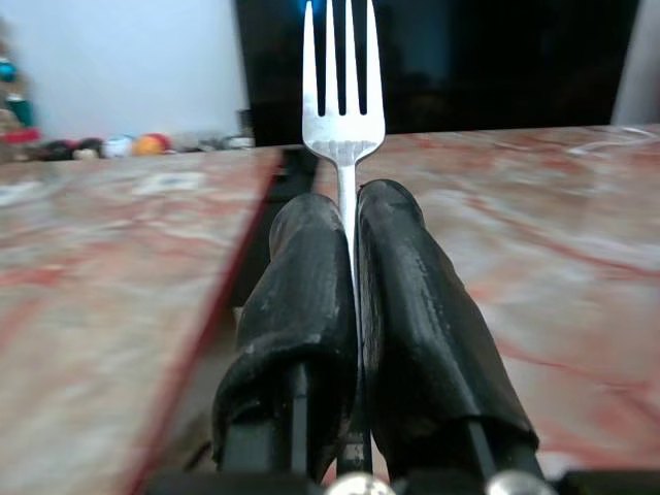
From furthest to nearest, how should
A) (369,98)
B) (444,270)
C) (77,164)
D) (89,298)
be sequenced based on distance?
(77,164), (89,298), (369,98), (444,270)

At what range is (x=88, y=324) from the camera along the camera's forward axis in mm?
342

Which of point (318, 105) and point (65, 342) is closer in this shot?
point (318, 105)

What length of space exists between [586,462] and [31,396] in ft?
1.08

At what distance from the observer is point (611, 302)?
0.31 m

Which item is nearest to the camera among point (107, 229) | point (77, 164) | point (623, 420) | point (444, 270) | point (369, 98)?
point (444, 270)

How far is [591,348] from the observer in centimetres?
26.8

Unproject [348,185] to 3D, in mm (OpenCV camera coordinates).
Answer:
(5, -15, 106)

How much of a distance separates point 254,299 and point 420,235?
0.03m

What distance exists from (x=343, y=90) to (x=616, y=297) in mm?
305

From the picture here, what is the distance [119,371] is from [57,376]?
0.141 ft

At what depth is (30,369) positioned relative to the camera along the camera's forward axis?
0.30 metres

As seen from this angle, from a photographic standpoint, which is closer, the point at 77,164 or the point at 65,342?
the point at 65,342

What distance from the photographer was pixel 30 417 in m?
0.26

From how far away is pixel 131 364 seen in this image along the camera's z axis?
0.29m

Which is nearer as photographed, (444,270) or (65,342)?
(444,270)

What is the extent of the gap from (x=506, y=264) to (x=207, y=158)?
68.8cm

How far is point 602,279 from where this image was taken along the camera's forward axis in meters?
0.34

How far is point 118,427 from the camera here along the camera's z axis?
0.24 m

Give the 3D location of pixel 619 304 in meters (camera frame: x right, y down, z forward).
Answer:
(0.219, 0.044, 0.307)

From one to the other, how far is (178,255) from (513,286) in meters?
0.33

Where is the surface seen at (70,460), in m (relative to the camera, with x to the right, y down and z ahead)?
(-0.141, 0.118, 0.227)

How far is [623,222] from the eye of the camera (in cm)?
43.3
